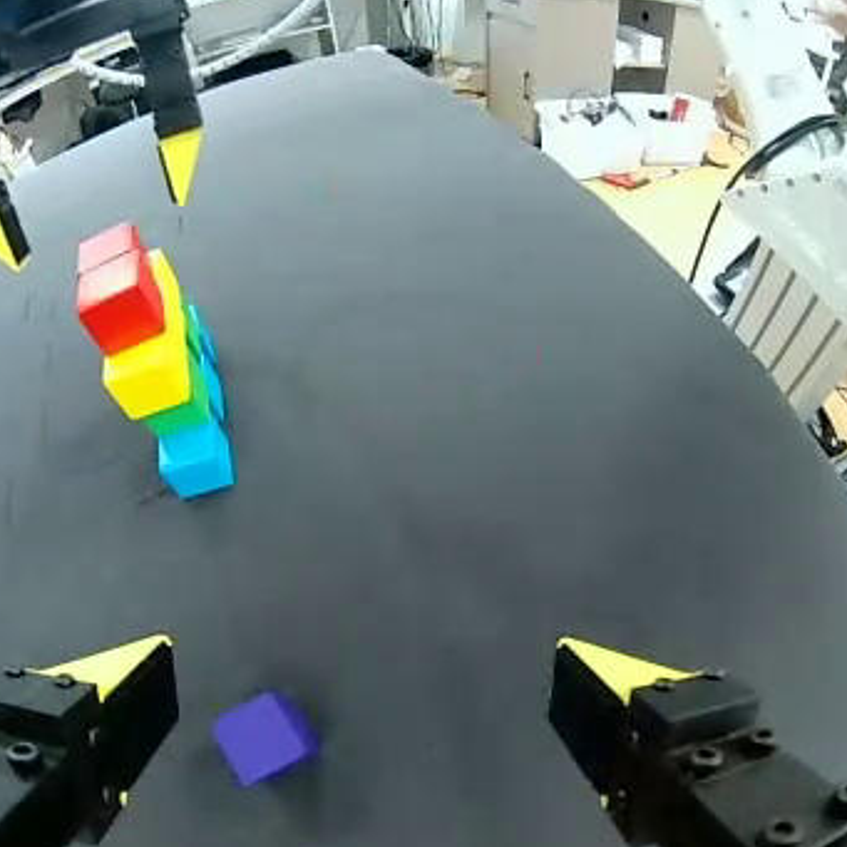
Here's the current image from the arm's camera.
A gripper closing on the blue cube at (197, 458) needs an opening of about 1.4 inches.
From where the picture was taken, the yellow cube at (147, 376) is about 8.2 inches away.
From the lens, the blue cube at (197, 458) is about 9.9 inches away.
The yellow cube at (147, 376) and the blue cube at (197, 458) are 2.2 inches apart.
